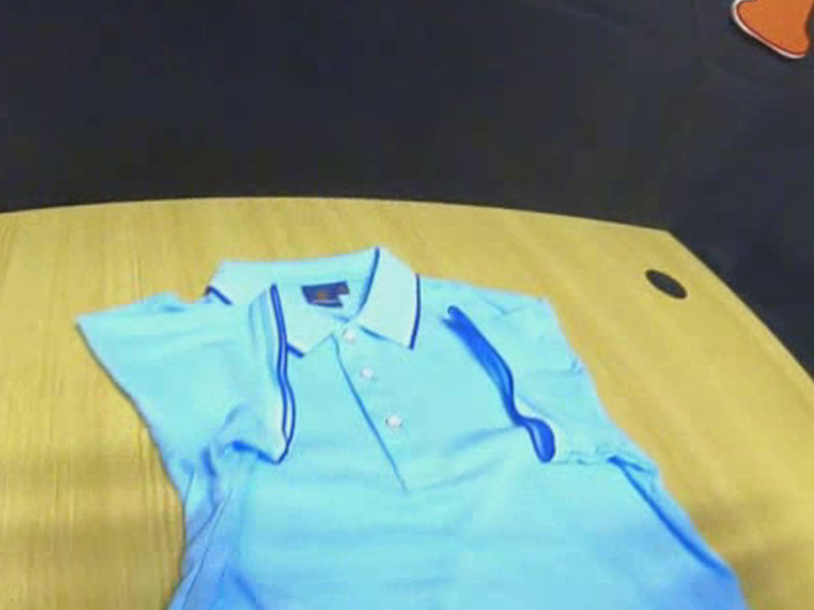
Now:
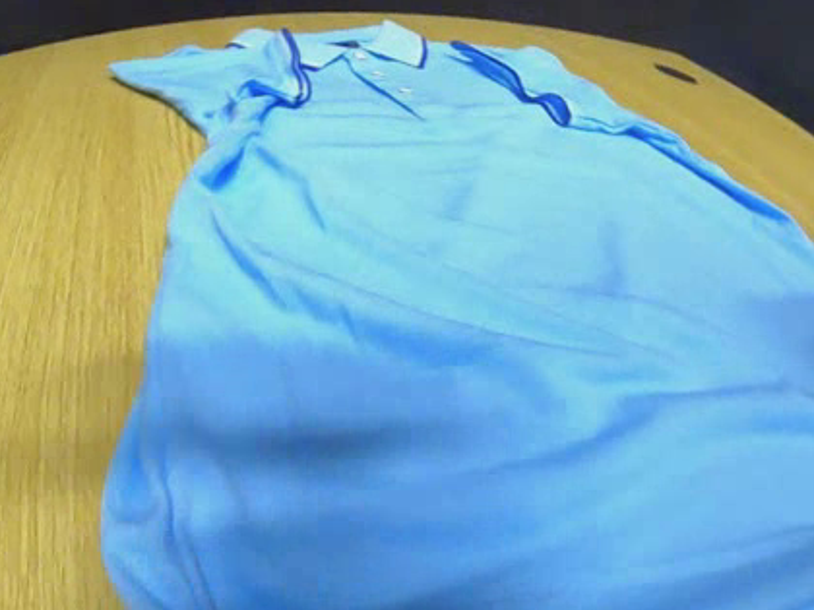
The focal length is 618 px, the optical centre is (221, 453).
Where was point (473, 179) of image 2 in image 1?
[442, 597]
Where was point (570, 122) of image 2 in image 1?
[552, 458]
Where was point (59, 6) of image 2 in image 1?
[26, 175]
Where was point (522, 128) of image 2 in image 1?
[502, 482]
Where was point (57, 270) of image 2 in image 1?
out of view
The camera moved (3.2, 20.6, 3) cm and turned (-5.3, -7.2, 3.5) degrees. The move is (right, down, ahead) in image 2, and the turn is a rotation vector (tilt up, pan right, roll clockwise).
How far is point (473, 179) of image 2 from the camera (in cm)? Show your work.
Same point in image 1: (442, 597)
Lens distortion: too large to triangulate
Depth by eye ≈ 26.3 cm
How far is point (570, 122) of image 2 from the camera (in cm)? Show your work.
Same point in image 1: (552, 458)
Lens distortion: too large to triangulate
Depth by eye ≈ 30.4 cm
